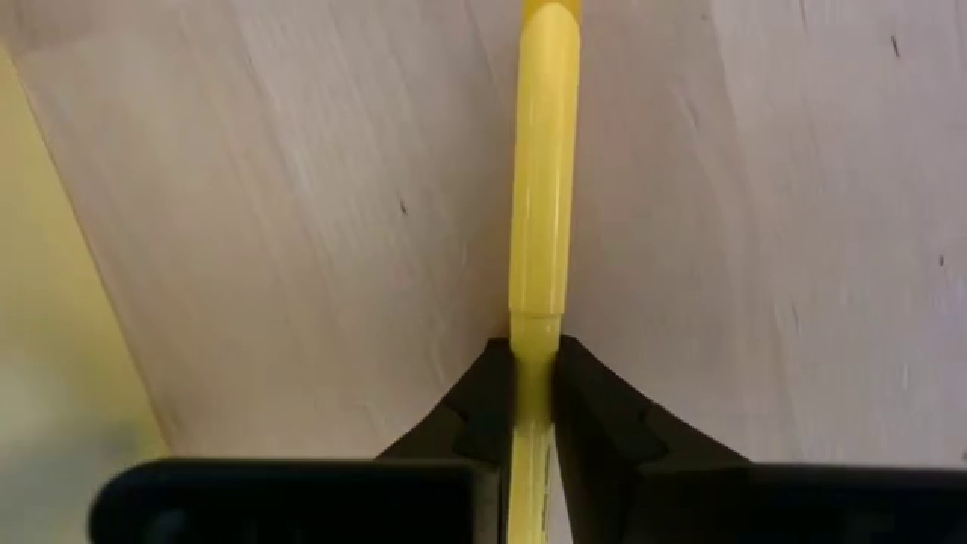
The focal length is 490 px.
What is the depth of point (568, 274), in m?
0.095
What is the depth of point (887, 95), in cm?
9.0
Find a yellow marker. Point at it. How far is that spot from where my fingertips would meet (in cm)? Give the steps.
Where the fingertips would meet: at (533, 362), depth ≈ 11.0 cm
Yellow marker: at (549, 44), depth ≈ 8.3 cm
Forward = object depth − fingertip depth = 8.3 − 11.0 = -2.7 cm
Right of the fingertips ≈ 0.0 cm
Down from the fingertips ≈ -5.9 cm
Distance = √(forward² + right² + down²) = √((-2.7)² + 0.0² + (-5.9)²) = 6.5 cm
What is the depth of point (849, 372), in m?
0.099
